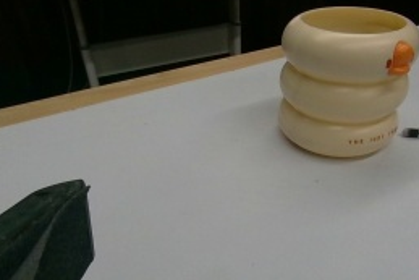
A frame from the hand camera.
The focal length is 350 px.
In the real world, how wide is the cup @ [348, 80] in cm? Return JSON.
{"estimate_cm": 9.7}
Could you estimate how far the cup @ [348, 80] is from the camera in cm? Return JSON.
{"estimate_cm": 24.9}
